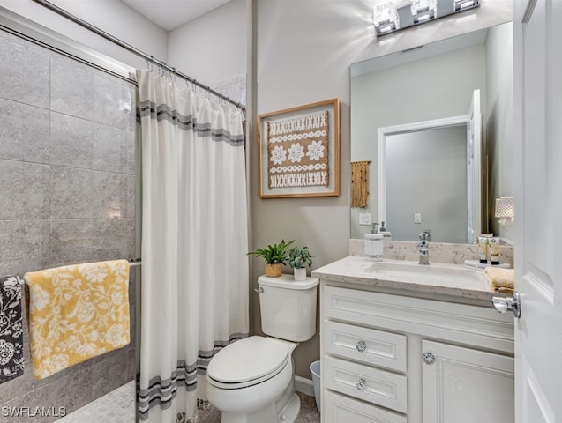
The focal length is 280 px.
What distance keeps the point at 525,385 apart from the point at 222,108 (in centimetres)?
187

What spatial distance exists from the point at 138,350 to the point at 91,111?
1.46m

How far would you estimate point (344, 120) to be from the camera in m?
1.82

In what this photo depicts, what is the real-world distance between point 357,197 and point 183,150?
107 cm

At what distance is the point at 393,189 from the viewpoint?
1703 millimetres

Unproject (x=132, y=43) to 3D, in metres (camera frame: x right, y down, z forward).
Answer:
(-1.18, -1.34, 2.27)

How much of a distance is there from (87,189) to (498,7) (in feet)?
8.08

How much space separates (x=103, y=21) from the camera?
6.72ft

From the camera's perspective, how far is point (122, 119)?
196 cm

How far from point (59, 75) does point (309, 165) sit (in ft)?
5.17

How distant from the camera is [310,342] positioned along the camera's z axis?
6.27 feet

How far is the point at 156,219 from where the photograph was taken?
1.41 meters

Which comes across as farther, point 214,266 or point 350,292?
point 214,266

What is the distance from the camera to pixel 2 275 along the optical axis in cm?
142

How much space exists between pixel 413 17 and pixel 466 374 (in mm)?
1770

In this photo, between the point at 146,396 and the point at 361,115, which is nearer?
the point at 146,396

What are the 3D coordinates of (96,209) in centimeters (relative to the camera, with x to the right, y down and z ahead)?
(-118, -1, 181)

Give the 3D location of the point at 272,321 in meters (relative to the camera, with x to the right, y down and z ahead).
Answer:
(-0.05, 0.68, 1.77)

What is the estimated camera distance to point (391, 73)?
1679 mm

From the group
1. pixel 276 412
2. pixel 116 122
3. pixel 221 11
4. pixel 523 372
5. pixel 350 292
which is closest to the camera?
pixel 523 372

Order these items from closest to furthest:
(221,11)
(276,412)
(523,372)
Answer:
(523,372) → (276,412) → (221,11)

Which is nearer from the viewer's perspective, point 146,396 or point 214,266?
point 146,396

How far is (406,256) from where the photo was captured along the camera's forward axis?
1.64 meters
